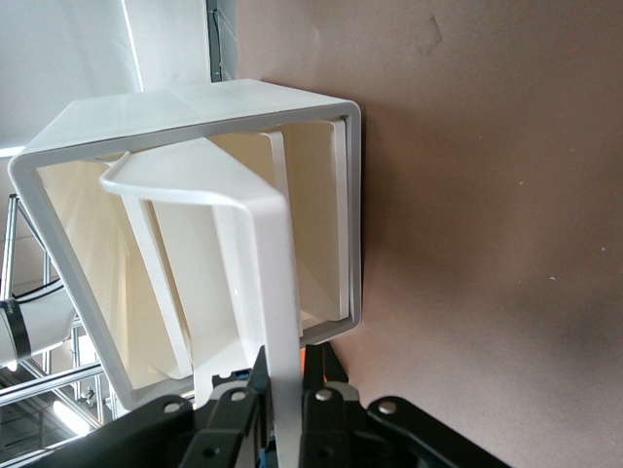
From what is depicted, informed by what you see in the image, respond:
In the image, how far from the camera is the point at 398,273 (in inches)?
15.16

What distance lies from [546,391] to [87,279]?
14.64 inches

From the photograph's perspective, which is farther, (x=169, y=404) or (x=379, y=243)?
(x=379, y=243)

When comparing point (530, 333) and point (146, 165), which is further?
point (530, 333)

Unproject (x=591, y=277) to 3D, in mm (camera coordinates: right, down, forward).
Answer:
(150, 21, 203)

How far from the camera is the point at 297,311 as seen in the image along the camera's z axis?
13.1 cm

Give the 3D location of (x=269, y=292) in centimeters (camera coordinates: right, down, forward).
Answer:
(-1.5, 1.8, 12.6)

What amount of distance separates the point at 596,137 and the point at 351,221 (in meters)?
0.257

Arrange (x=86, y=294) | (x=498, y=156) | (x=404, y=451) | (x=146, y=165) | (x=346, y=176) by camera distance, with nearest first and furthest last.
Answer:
1. (x=404, y=451)
2. (x=146, y=165)
3. (x=498, y=156)
4. (x=86, y=294)
5. (x=346, y=176)

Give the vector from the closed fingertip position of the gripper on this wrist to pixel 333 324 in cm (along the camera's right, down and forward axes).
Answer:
(3.5, 4.8, 32.3)

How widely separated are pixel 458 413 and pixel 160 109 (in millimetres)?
420

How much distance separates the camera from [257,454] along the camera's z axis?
120 mm

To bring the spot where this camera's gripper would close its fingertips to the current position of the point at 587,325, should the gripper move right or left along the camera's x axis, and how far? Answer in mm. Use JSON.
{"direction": "right", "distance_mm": 165}

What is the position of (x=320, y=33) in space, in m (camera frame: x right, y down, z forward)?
(0.007, -0.226, 0.415)

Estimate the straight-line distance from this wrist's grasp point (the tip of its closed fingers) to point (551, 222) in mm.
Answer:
172

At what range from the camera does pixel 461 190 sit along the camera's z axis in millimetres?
277

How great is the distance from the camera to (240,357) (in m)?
0.408

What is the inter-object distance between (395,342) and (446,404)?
85 millimetres

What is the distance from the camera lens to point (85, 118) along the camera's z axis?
1.250 ft

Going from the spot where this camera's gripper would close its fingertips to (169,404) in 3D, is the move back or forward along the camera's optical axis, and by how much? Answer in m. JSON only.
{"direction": "back", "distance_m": 0.053}

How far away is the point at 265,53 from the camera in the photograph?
588 millimetres

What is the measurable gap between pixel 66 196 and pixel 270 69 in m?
0.372

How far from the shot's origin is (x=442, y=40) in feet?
0.854

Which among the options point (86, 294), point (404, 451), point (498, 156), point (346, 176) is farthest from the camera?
point (346, 176)

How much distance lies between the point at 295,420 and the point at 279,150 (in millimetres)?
263

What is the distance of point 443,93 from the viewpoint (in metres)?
0.271
